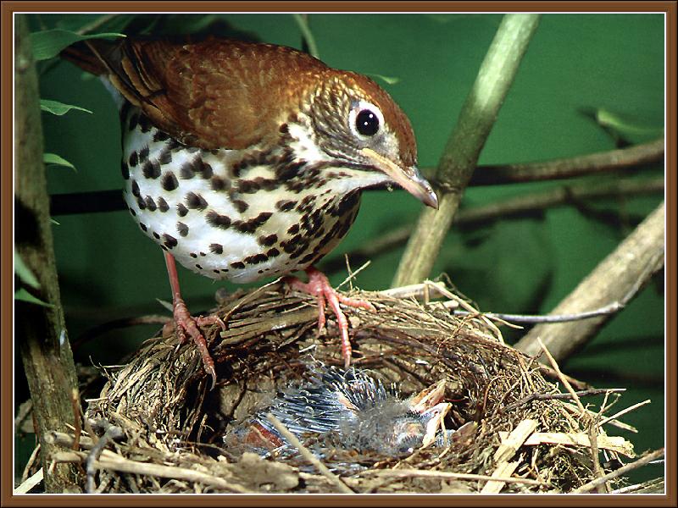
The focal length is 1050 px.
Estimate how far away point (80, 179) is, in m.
0.336
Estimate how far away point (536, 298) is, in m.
0.374
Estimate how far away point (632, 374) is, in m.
0.344
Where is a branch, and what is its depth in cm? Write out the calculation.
Pixel: (41, 262)
Opposite edges: (21, 15), (58, 489)
Apparent span = √((58 − 21)² + (489 − 15)²) = 475 px
True span ≈ 13.2 cm
Distance = focal length × true span ÷ apparent span = 1050 × 13.2 ÷ 475 = 29.2 cm
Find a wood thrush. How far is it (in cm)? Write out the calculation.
Pixel: (249, 157)
Opposite edges: (63, 53), (435, 206)
Apparent span = √((435 − 63)² + (206 − 53)²) = 402 px
True span ≈ 12.0 cm
Distance = focal length × true span ÷ apparent span = 1050 × 12.0 ÷ 402 = 31.3 cm
